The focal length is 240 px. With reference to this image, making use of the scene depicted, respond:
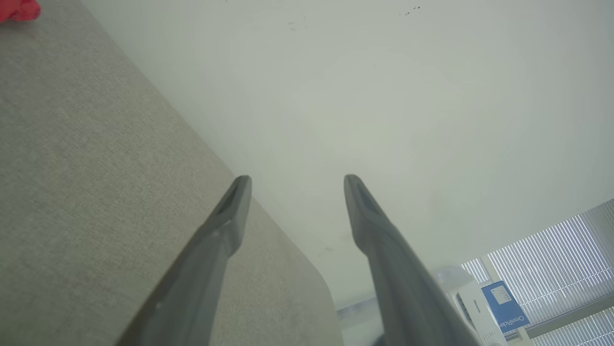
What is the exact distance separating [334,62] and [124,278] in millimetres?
547

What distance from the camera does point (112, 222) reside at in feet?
0.653

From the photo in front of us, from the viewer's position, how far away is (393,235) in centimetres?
7.2

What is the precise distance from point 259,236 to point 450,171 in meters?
0.702

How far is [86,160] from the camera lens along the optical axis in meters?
0.203

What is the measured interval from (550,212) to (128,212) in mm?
1302

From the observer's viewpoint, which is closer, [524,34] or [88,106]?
[88,106]

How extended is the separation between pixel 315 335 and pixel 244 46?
618mm

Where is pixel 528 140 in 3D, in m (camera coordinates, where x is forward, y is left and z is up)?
(0.782, -0.783, 0.089)

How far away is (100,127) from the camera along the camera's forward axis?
0.232m

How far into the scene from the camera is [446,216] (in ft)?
2.940

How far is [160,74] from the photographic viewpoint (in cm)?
50.8

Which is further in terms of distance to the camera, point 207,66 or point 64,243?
point 207,66

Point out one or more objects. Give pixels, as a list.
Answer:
- blue label [503,308]

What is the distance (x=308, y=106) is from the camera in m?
0.603

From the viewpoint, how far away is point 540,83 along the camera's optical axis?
2.193ft

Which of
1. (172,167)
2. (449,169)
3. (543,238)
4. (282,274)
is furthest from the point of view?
(543,238)

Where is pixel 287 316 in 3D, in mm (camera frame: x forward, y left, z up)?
(389, 29, -253)
